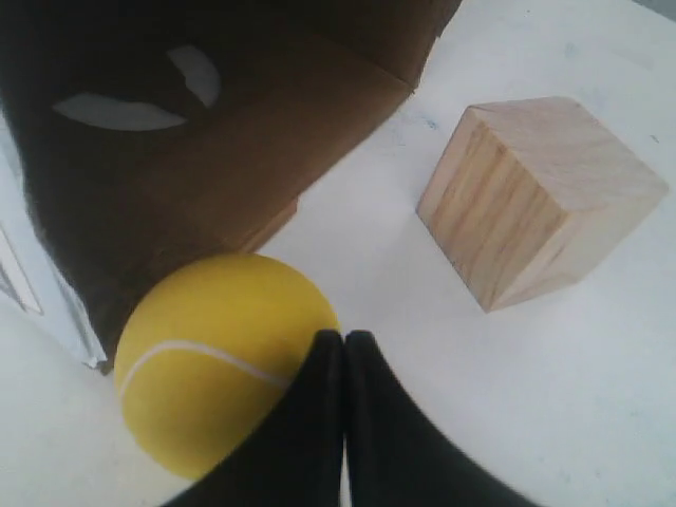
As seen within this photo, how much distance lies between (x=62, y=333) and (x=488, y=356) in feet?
0.483

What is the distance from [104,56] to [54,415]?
183 millimetres

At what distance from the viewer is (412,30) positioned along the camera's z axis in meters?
0.288

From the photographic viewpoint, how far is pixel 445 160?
221 millimetres

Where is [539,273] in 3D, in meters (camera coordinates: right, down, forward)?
(0.079, 0.017, 0.204)

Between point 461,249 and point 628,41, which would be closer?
point 461,249

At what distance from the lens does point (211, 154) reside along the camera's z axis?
233 millimetres

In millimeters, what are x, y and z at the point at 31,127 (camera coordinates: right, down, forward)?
(-128, -43, 220)

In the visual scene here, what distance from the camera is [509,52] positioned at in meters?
0.392

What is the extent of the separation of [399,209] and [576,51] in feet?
0.904

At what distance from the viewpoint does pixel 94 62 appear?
0.846 feet

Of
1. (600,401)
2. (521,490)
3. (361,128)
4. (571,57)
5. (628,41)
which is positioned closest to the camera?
(521,490)

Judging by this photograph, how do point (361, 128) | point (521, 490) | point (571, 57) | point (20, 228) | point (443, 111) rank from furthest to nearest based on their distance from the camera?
point (571, 57)
point (443, 111)
point (361, 128)
point (521, 490)
point (20, 228)

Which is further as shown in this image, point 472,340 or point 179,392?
point 472,340

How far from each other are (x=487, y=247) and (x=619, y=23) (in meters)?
0.402

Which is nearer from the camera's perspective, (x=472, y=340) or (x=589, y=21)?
(x=472, y=340)

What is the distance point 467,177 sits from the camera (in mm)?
211

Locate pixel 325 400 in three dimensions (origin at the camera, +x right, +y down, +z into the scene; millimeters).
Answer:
(-2, 28, 86)

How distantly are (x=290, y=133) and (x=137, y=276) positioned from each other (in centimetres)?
10.8

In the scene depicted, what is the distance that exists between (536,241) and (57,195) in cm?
17.8

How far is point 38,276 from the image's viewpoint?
11.9 cm

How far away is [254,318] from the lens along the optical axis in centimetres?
12.3

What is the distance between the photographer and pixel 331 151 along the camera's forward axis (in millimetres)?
256
